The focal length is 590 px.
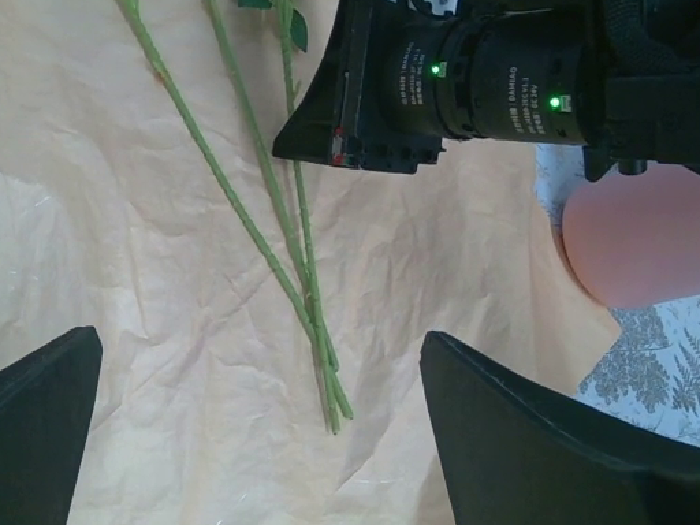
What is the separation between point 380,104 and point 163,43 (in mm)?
158

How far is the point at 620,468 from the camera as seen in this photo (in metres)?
0.072

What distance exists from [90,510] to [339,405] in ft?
0.531

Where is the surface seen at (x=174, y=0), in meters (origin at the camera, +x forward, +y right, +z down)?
(0.378, -0.117, -0.174)

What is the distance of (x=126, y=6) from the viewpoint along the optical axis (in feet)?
1.171

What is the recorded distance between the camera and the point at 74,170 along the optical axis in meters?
0.315

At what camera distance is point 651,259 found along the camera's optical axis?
0.495m

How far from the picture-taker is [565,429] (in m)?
0.089

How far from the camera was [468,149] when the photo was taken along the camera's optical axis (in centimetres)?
48.6

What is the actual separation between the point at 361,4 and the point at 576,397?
1.220 ft

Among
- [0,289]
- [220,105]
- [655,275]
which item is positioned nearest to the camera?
[0,289]

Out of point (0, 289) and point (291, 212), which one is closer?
point (0, 289)

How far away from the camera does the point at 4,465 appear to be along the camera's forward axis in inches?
3.47

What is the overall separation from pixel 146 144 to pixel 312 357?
168 mm

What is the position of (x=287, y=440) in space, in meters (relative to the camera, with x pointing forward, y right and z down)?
(0.352, -0.038, 0.108)

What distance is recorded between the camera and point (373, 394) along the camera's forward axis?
15.44 inches

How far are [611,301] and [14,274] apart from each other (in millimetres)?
474

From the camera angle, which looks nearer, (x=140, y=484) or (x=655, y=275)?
(x=140, y=484)

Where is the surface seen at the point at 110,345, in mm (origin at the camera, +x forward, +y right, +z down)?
(301, -129, 44)

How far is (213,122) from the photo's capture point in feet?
1.230

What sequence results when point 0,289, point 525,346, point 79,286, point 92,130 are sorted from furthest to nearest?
point 525,346
point 92,130
point 79,286
point 0,289

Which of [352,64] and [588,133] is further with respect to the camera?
[352,64]

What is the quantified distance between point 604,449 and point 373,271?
1.103ft
